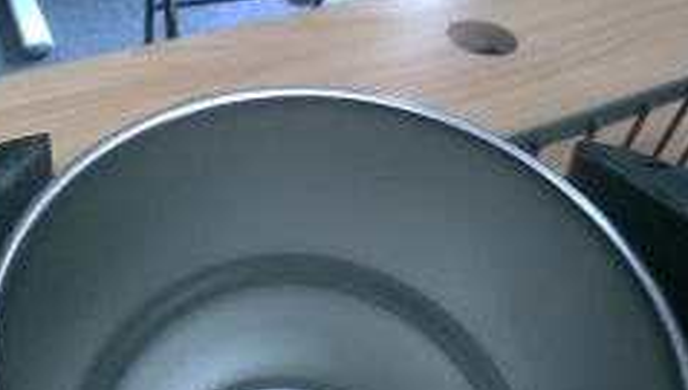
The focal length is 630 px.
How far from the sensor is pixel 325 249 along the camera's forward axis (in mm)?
99

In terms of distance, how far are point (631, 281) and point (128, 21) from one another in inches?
64.91

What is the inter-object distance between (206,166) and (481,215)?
0.038 meters

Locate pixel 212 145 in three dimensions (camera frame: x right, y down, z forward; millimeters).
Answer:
(-18, -7, 85)

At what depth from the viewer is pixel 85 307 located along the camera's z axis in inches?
3.13

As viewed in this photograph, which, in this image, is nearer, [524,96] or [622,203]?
[622,203]

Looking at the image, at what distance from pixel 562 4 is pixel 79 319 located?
1.675 ft

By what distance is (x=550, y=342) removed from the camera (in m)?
0.088

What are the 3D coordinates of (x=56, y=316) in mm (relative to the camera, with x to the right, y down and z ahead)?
(-36, 15, 75)

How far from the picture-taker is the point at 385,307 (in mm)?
101

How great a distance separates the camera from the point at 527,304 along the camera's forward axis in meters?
0.089

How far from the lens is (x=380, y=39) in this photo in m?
0.445

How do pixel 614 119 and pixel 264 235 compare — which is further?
pixel 614 119

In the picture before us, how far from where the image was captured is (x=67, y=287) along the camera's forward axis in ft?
0.248

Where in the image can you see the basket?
[648,117]

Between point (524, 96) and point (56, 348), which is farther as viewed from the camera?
point (524, 96)

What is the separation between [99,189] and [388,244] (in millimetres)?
43

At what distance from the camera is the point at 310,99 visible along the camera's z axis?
86 millimetres
